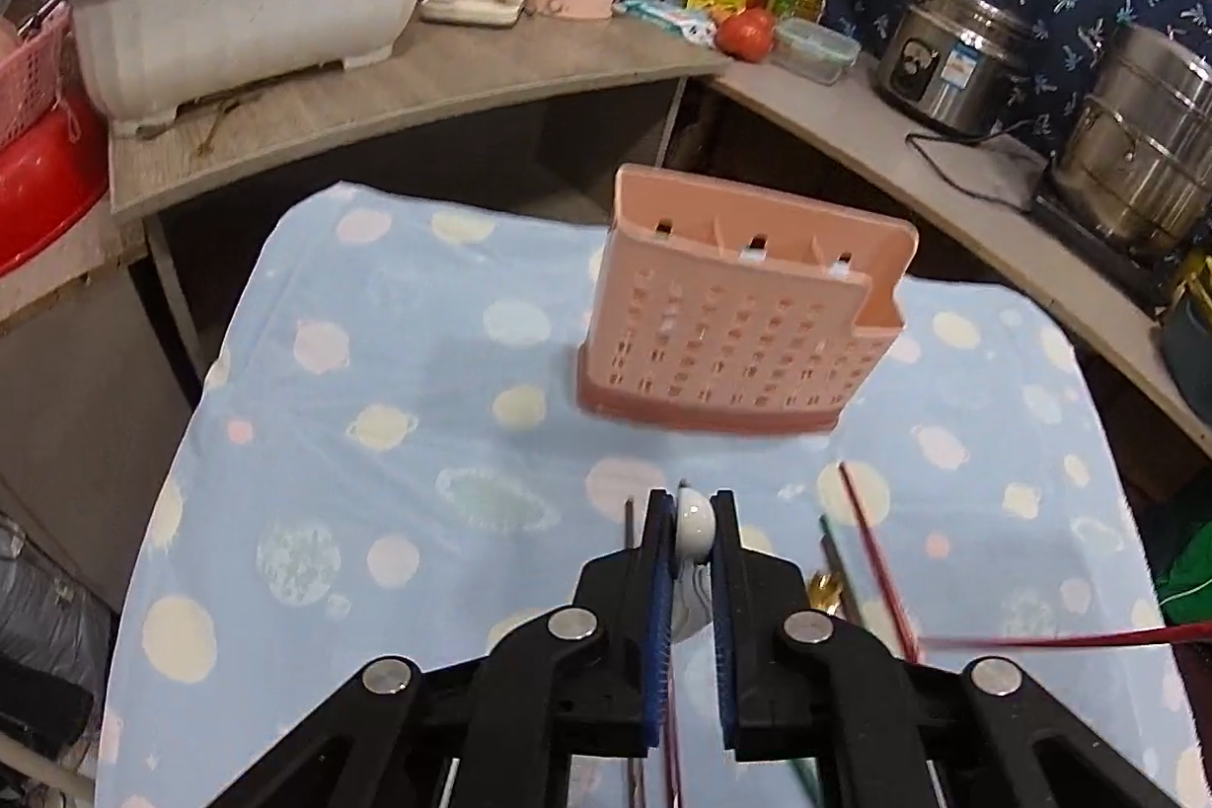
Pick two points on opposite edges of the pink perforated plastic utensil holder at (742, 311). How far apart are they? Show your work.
Physical size ~ 15.6 cm
Edge pixels: (721, 431), (772, 192)
Size in pixels = sqrt((772 - 721)**2 + (431 - 192)**2) = 244 px
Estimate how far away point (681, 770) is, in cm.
24.5
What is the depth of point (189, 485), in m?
0.261
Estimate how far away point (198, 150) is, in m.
0.382
